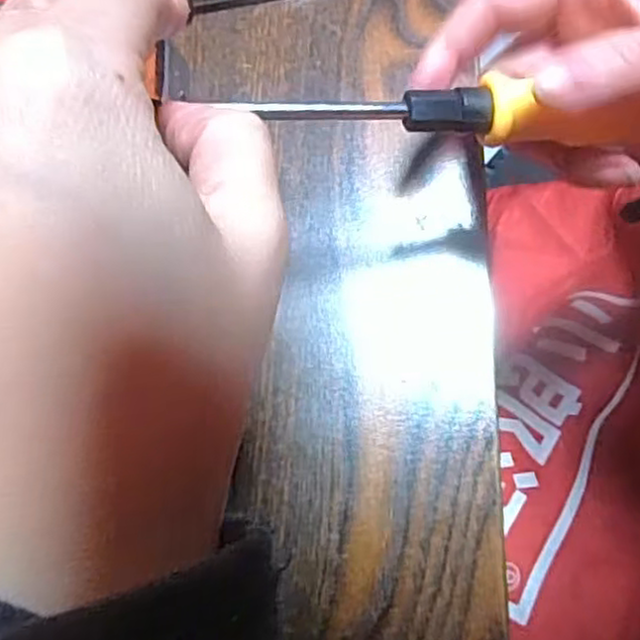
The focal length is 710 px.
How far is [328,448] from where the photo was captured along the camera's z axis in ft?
0.772

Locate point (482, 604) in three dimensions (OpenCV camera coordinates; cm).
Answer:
(4.8, 8.0, 22.1)

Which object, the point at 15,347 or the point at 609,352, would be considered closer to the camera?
the point at 15,347

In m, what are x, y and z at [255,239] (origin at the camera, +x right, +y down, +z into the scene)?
(-0.011, -0.015, 0.126)

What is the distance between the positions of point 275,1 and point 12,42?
196 mm

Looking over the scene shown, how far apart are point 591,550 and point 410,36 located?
22.0cm

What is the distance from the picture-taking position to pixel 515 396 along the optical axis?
35.1cm

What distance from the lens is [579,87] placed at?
0.544 ft

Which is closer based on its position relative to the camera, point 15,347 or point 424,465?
point 15,347

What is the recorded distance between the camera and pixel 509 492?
0.326 meters

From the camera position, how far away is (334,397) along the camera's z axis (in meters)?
0.239

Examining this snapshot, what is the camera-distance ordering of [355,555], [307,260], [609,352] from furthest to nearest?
[609,352] → [307,260] → [355,555]

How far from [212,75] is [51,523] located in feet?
0.693

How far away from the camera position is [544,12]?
0.199 meters

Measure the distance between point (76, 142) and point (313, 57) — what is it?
0.186 metres

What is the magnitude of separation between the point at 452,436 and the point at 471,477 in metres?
0.013

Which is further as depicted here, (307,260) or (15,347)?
(307,260)

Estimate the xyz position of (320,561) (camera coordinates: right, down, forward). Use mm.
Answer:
(1, 69, 227)

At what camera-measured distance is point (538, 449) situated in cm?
33.5

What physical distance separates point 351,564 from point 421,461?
0.036m

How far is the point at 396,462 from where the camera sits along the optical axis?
23.2 cm

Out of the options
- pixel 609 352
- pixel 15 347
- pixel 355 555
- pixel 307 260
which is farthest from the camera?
pixel 609 352

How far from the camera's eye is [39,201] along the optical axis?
3.93 inches
